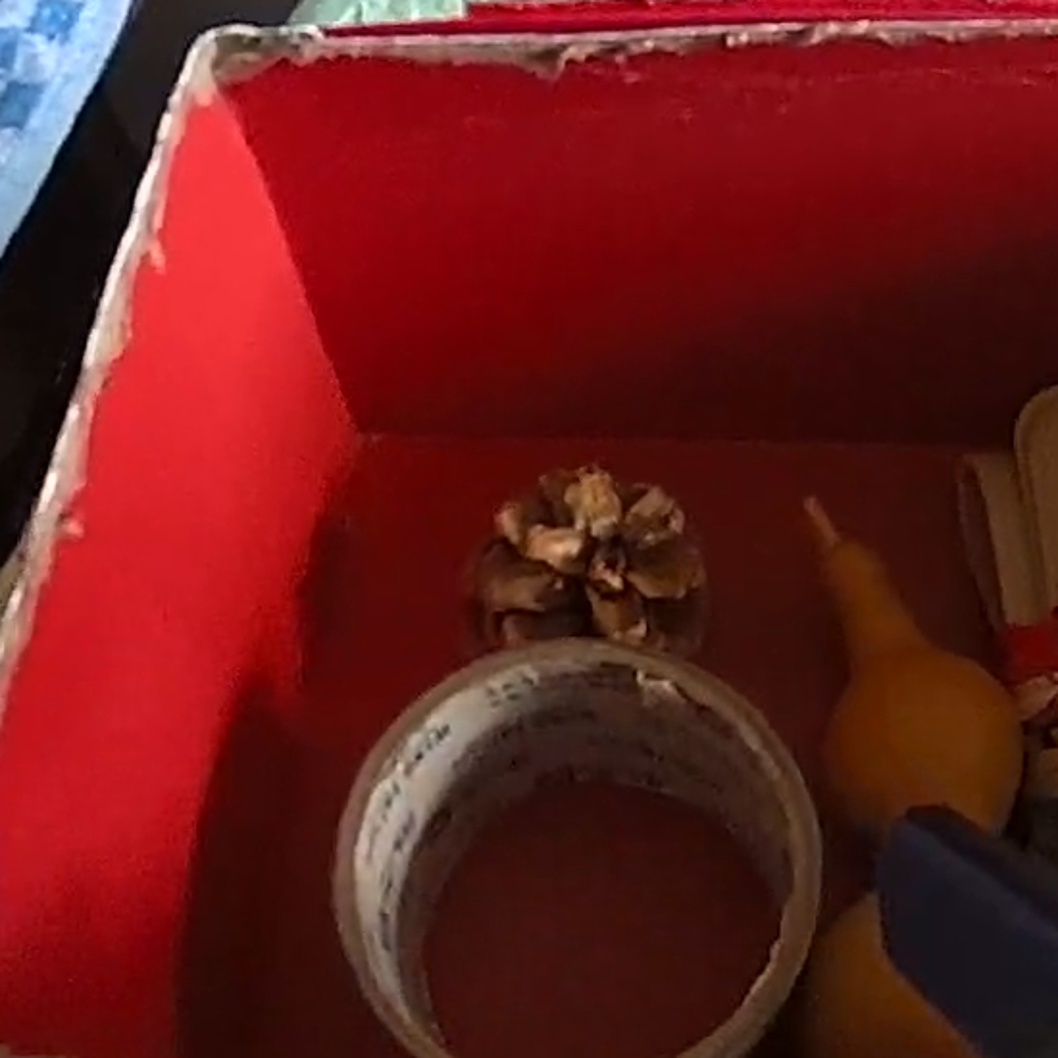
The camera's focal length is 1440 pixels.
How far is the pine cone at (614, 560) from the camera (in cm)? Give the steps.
Physical size ≈ 4.6 cm
Edge pixels: (481, 554), (704, 565)
Size in pixels = √((704 - 481)² + (565 - 554)²) = 223 px
Depth = focal length · physical size / size in pixels = 1440 · 4.6 / 223 = 29.7 cm
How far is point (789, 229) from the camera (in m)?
0.283
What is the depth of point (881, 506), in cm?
32.7
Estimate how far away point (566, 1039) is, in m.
0.275
